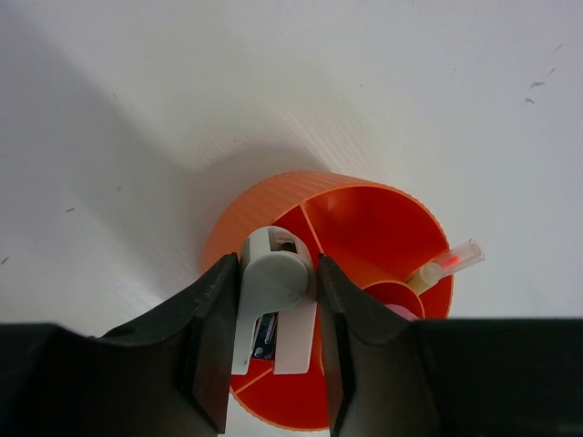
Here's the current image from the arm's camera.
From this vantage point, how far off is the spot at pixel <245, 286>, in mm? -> ~138 millimetres
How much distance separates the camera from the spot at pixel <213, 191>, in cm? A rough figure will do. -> ~25 centimetres
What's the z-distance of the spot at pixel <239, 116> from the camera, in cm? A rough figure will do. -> ~24 centimetres
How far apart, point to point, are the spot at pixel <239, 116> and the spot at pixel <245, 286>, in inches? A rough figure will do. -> ~6 inches
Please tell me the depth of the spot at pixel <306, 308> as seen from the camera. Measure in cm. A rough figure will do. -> ~15 centimetres
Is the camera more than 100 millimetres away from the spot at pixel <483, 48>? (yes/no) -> Yes
